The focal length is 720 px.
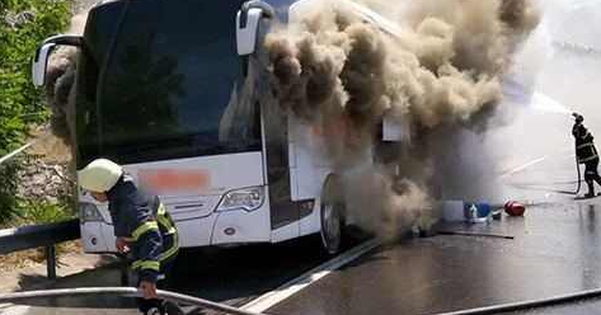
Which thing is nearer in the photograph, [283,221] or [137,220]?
[137,220]

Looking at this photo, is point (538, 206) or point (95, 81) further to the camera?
point (538, 206)

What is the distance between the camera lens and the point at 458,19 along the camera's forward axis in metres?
14.5

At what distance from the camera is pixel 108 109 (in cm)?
750

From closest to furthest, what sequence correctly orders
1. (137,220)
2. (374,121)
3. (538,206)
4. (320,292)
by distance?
(137,220) < (320,292) < (374,121) < (538,206)

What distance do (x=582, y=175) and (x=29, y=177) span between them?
16.6 metres

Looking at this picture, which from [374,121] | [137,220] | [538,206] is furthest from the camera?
[538,206]

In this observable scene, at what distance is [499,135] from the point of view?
20328mm

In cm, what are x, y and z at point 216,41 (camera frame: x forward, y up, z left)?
(735, 119, 86)

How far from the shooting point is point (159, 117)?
737 cm

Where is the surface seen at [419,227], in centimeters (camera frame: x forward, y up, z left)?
(1115, -108, -183)

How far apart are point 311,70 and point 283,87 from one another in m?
0.54

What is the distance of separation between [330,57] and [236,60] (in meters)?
1.48

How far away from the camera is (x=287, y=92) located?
7755 millimetres

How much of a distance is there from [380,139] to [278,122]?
3.23 m

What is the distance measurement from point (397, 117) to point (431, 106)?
1353mm

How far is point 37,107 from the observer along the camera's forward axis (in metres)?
11.6

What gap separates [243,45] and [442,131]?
7661mm

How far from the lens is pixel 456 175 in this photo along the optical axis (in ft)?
48.9

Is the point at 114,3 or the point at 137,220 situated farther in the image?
the point at 114,3

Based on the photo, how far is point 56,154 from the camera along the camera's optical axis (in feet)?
37.6

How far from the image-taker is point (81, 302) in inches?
278

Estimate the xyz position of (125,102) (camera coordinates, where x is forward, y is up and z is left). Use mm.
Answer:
(7441, 579, 1833)
